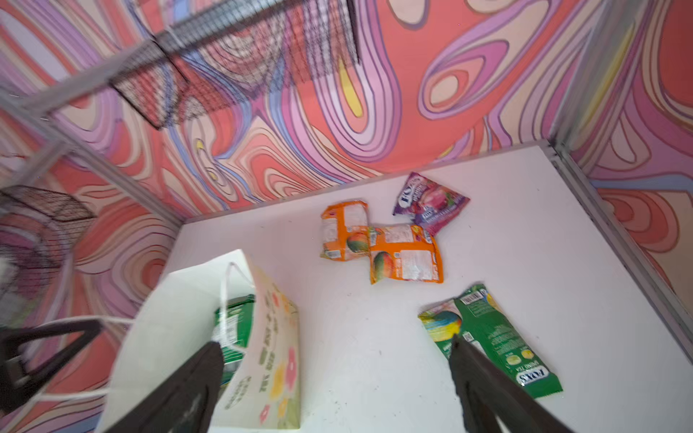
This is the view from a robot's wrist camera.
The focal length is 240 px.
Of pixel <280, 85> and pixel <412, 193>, pixel <412, 193> is lower.
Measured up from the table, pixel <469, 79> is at 0.183 meters.
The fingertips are 0.415 meters off the table.
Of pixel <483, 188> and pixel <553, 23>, pixel <483, 188> is lower.
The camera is 0.514 meters above the table.
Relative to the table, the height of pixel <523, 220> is 0.000 meters.
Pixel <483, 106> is 0.113 meters above the table.
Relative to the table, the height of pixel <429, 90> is 0.185 meters.
